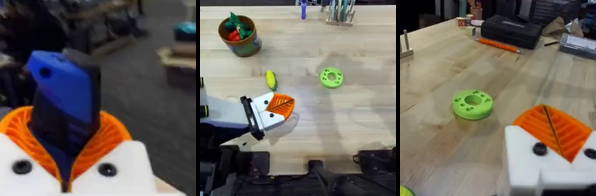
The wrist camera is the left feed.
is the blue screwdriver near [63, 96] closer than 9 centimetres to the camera Nope
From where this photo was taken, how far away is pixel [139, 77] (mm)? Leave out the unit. 3867
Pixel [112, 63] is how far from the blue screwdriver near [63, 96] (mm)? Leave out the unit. 4305
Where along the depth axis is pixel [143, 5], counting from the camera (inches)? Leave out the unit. 236.4
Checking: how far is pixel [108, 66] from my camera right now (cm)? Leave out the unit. 435.1
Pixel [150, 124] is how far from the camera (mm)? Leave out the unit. 2824
